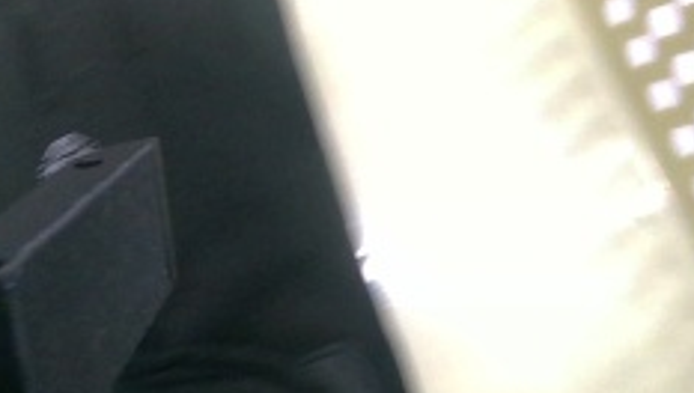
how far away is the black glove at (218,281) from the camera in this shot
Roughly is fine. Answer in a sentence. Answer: It's 6 in away.
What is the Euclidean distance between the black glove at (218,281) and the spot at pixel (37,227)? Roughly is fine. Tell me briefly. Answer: Estimated: 3 in.
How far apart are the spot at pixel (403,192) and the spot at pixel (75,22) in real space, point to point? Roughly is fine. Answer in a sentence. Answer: My estimate is 4 in.
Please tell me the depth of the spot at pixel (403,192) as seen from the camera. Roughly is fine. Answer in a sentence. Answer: That's 8 in.
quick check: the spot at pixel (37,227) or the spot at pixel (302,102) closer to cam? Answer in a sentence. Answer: The spot at pixel (37,227) is closest.
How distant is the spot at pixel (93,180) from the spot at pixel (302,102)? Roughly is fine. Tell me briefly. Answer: 4 in or so.
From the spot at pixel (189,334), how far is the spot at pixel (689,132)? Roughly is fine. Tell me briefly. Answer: Around 6 in, point to point.
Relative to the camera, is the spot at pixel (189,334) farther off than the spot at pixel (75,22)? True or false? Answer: false
